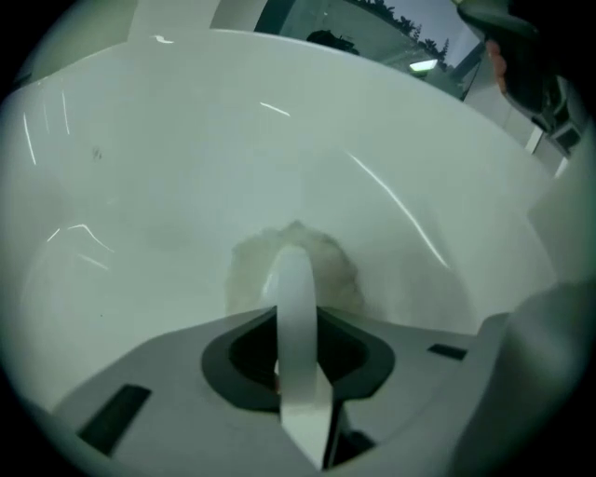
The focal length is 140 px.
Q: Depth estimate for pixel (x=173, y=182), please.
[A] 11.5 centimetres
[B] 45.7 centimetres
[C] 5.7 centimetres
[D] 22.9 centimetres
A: D
